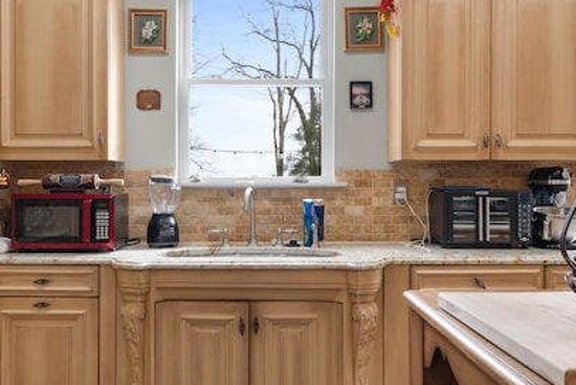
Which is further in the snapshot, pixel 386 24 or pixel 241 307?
pixel 386 24

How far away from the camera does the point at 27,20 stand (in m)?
3.20

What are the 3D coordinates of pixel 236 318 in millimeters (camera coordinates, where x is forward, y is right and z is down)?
(2817, -235, 571)

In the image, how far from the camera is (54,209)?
10.1 ft

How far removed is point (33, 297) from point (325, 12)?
2.26m

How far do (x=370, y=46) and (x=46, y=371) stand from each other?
7.97ft

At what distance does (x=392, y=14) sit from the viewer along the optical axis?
339 centimetres

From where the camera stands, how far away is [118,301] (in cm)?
287

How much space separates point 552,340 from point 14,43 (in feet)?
9.99

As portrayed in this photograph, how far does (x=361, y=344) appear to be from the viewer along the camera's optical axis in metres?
2.81

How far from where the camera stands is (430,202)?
139 inches

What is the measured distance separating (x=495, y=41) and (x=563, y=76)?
39 cm

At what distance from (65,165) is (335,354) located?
187cm

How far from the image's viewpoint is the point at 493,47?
328cm

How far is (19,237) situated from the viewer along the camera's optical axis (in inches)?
120

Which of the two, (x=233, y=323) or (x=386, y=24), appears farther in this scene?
(x=386, y=24)

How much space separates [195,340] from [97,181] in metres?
0.95

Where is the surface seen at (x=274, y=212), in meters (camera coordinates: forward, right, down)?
(3.61, -0.08, 0.11)

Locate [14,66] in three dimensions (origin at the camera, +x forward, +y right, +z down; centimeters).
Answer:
(320, -143, -66)

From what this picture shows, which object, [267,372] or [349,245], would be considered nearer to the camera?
[267,372]

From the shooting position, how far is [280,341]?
111 inches
